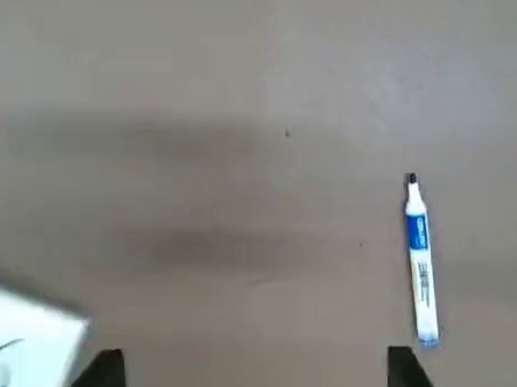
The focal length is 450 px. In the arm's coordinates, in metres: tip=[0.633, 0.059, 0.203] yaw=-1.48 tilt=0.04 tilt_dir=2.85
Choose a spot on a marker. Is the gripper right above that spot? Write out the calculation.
Marker: at (417, 220)
Spot straight below the gripper: (278, 226)
Gap right in the image ≈ 0.106 m
Gap up in the image ≈ 0.005 m
Image right, in the arm's axes = (cos(yaw), sin(yaw)) = (cos(-1.48), sin(-1.48)) = (0.091, -0.996)
Image up, in the arm's axes = (-sin(yaw), cos(yaw)) = (0.996, 0.091)
Move = gap right × image right + gap up × image up = 0.106 × (0.091, -0.996) + 0.005 × (0.996, 0.091) = (0.015, -0.105) m
Target = tip + move = (0.633, 0.059) + (0.015, -0.105) = (0.648, -0.046) m
Distance to move = √(0.015² + (-0.105)²) = 0.106 m
Lined up (within 0.02 m)? 0.106 ≥ 0.02, so no
